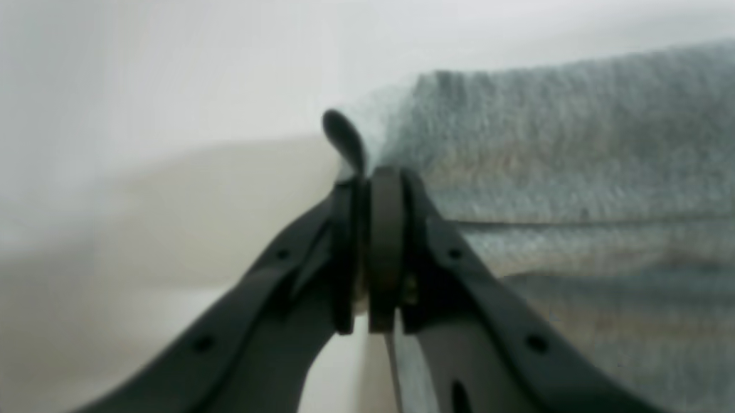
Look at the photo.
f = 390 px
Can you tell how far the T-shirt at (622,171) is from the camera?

Roughly 6.3 in.

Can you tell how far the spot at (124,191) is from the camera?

Roughly 9.2 in.

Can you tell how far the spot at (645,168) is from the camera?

Roughly 6.2 in.

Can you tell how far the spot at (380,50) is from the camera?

Roughly 7.9 in.

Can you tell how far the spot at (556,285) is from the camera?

Roughly 6.8 in.

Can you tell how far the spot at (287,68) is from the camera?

Roughly 8.3 in.

